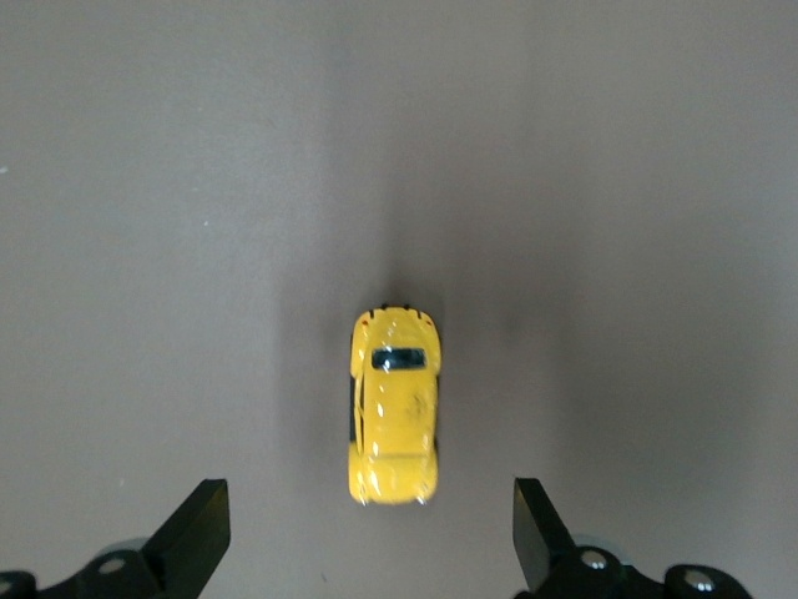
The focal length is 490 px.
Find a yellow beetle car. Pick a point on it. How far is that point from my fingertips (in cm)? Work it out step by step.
Where the fingertips would meet: at (372, 487), depth ≈ 16.4 cm
Yellow beetle car: at (394, 365), depth ≈ 23.1 cm
Ahead = object depth - fingertip depth = 23.1 - 16.4 = 6.7 cm
Right of the fingertips ≈ 0.6 cm
Down from the fingertips ≈ -3.4 cm
Distance = √(ahead² + right² + down²) = √(6.7² + 0.6² + (-3.4)²) = 7.5 cm
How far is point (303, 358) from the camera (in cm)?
25.4
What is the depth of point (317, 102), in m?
0.234
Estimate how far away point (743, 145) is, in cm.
26.0
